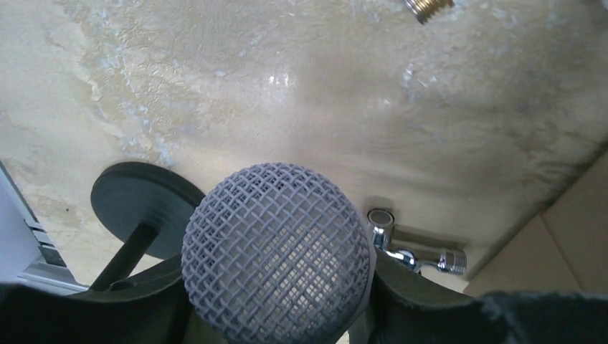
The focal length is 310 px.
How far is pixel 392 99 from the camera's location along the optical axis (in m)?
0.172

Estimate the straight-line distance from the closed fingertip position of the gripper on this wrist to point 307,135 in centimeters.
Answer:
6.9

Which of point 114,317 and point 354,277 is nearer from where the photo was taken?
point 114,317

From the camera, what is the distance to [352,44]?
157mm

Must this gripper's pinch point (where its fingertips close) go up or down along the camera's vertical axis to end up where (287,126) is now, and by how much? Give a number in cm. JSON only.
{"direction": "up", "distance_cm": 5.5}

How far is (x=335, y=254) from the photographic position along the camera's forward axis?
8.1 centimetres

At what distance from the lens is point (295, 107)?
18.5 cm

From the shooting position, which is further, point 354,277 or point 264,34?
point 264,34

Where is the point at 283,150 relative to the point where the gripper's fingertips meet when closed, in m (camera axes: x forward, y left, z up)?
(0.058, 0.009, 0.040)

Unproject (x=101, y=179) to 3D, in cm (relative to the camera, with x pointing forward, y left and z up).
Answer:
(23.9, 16.3, -0.4)

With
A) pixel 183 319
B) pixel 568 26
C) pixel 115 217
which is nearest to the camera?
pixel 183 319

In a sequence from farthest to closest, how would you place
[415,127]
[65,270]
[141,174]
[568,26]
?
[65,270] > [141,174] > [415,127] > [568,26]

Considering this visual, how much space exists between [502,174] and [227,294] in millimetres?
184

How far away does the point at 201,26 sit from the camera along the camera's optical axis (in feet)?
0.536

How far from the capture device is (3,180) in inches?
12.15

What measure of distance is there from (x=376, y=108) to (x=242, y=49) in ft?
0.268

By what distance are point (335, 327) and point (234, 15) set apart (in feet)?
0.494

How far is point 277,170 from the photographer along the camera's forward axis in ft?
0.293

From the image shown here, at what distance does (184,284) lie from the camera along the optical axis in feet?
0.250

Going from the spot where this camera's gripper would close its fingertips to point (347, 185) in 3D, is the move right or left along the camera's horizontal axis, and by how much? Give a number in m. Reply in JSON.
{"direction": "right", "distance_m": 0.035}

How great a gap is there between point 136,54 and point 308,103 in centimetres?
10.5

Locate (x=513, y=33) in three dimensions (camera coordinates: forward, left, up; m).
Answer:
(0.142, -0.095, 0.066)

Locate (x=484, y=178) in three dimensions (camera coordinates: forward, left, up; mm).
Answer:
(195, -112, -3)

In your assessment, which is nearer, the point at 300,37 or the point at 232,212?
the point at 232,212

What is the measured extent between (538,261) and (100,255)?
0.403 m

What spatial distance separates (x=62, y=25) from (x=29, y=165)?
0.150 metres

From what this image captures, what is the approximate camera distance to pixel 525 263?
0.626 ft
